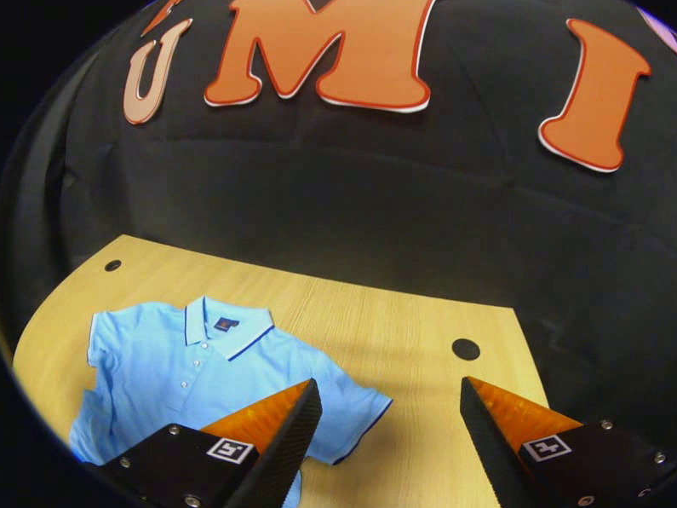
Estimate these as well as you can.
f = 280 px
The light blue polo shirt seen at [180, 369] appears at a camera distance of 32.9 cm.
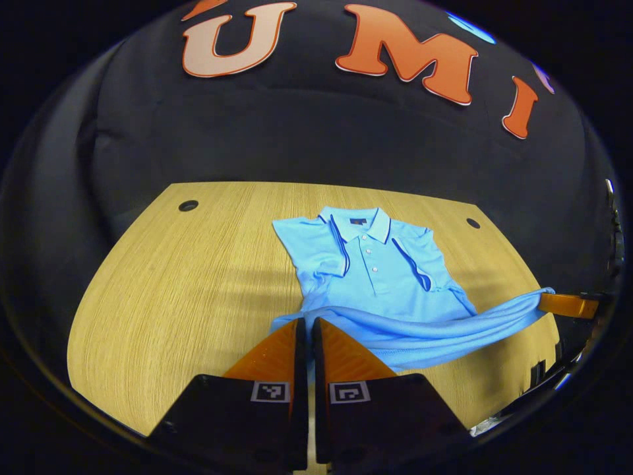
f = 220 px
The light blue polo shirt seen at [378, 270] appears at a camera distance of 36.9 cm.
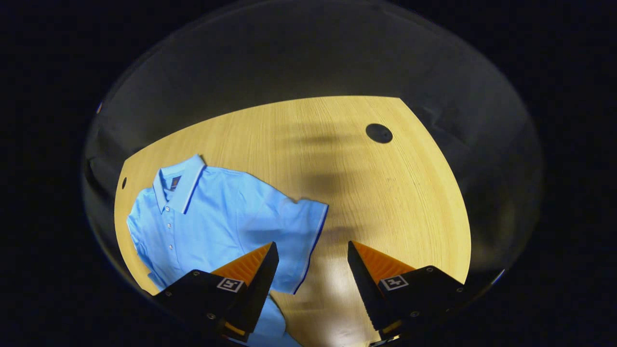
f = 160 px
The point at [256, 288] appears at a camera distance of 7.1 cm.
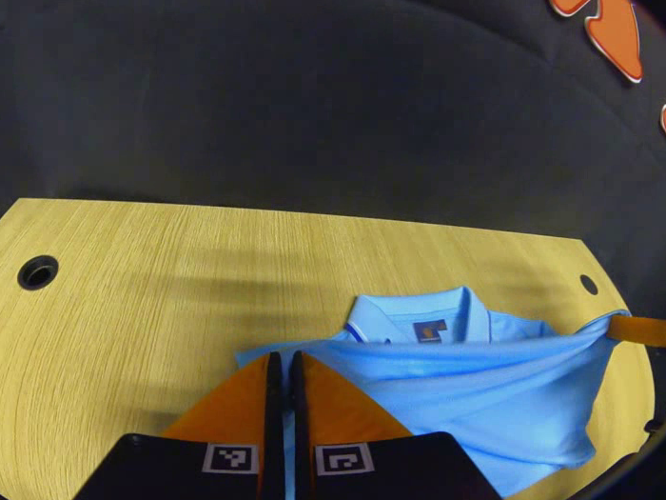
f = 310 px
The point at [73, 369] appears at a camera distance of 16.9 cm.
